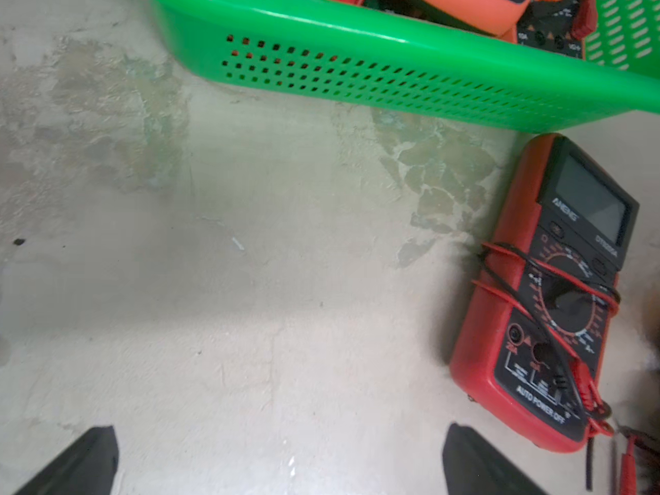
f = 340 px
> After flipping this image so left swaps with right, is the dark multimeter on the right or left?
left
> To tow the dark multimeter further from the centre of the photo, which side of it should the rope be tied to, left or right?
right
